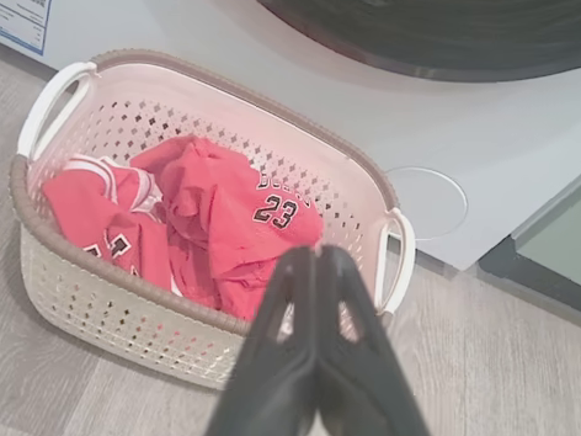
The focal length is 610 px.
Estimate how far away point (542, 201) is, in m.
0.654
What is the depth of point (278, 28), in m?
0.555
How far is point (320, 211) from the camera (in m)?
0.618
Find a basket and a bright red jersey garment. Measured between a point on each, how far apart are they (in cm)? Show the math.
Basket: at (145, 99), depth ≈ 55.4 cm
Bright red jersey garment: at (102, 193), depth ≈ 47.0 cm
Offset across the image ≈ 9.3 cm
Depth offset = 55.4 − 47.0 = 8.4 cm
Distance = √(offset across the image² + depth offset²) = √(9.3² + 8.4²) = 12.5 cm
